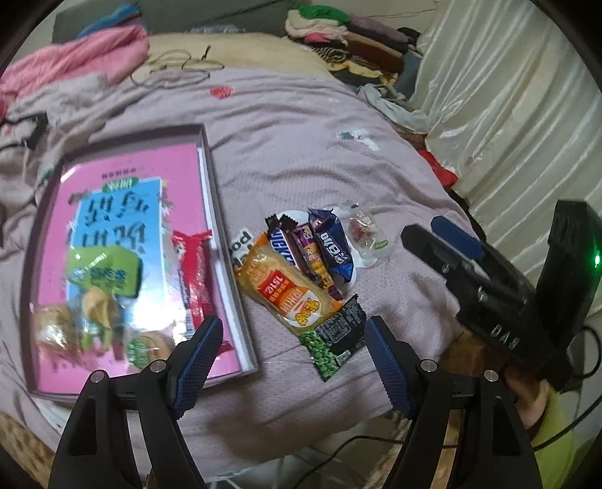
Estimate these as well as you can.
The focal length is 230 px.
Tell me how far into the scene the point at (481, 207) sits, measured from the camera. Answer in centimetres.
109.9 centimetres.
depth check: the pink tray at (182, 188) vs the point at (102, 251), which is farther
The pink tray at (182, 188).
Quick one: the point at (271, 201) or the point at (231, 421), which is farther out from the camera?
The point at (271, 201).
I need to know which of the green pea packet at (335, 348) and the point at (211, 134) is farther from the camera.
The point at (211, 134).
The point at (450, 263) closer than 28 centimetres to the lens?
Yes.
Distance of the point at (179, 346) from the lens (centimetres)?
8.4 centimetres.
